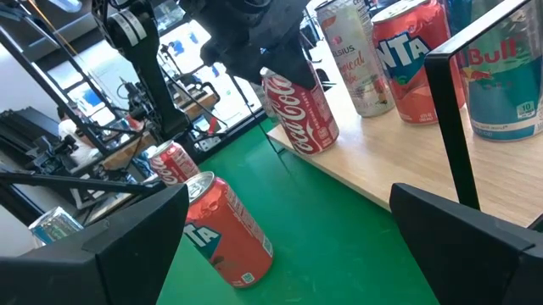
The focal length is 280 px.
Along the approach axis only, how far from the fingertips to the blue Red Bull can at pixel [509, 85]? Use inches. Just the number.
4.3
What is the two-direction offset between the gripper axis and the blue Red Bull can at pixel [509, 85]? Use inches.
right by 6.5; up by 1.3
